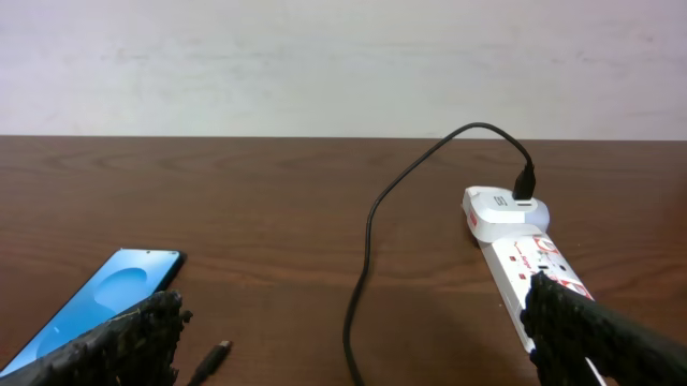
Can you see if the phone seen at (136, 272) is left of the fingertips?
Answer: yep
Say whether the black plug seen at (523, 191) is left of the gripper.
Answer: nope
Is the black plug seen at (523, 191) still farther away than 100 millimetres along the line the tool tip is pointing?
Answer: yep
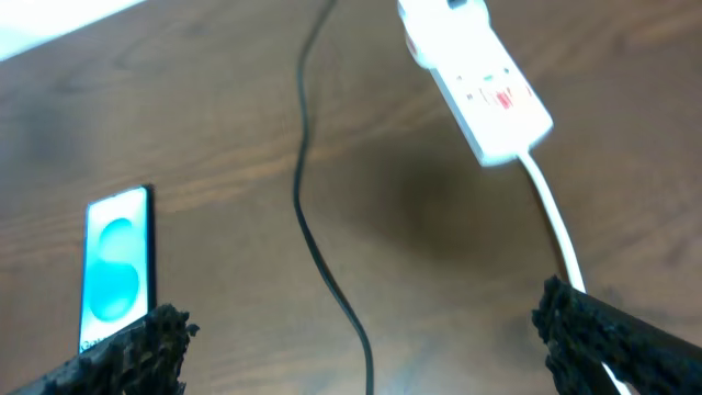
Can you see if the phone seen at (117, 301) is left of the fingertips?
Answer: yep
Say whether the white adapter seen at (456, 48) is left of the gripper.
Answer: nope
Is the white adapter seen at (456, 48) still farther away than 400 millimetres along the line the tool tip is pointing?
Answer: nope
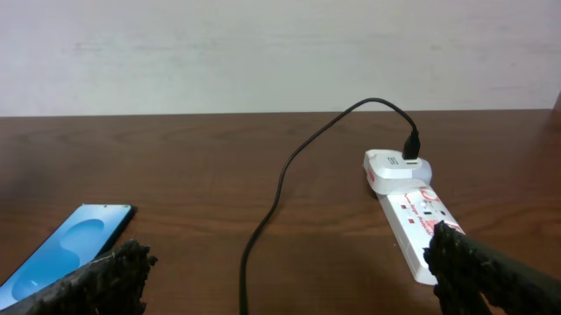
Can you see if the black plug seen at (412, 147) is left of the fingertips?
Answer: nope
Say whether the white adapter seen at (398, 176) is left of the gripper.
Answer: nope
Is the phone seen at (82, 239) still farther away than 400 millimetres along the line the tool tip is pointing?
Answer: nope
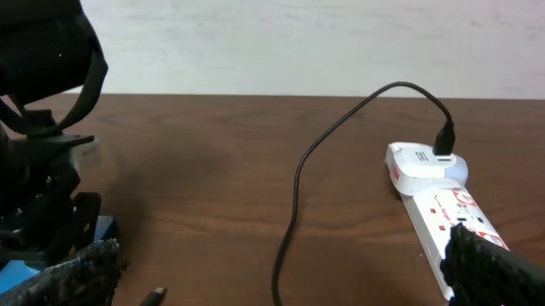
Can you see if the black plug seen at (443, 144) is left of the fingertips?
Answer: nope
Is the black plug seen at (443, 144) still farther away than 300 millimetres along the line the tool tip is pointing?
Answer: nope
